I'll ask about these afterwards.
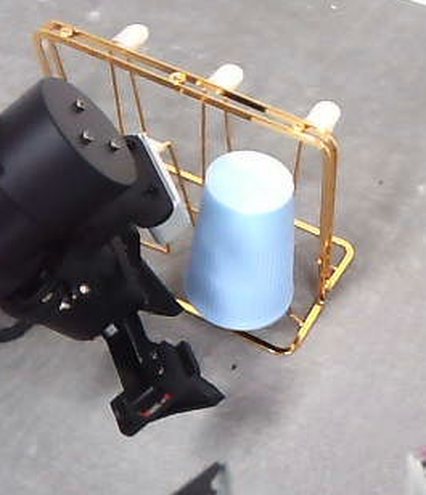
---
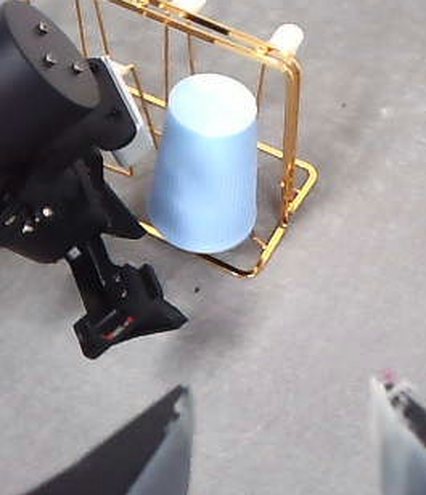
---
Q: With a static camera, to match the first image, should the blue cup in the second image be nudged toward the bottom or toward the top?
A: toward the bottom
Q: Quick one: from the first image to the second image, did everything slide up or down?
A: up
